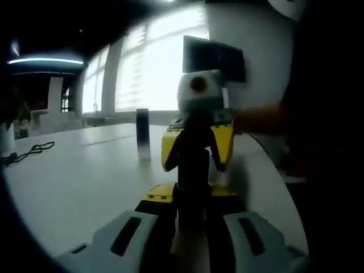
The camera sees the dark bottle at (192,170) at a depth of ten centimetres.
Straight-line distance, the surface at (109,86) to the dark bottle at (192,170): two hundred seventy-six centimetres.
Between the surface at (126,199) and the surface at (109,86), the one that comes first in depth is the surface at (126,199).
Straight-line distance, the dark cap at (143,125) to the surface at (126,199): seventeen centimetres.
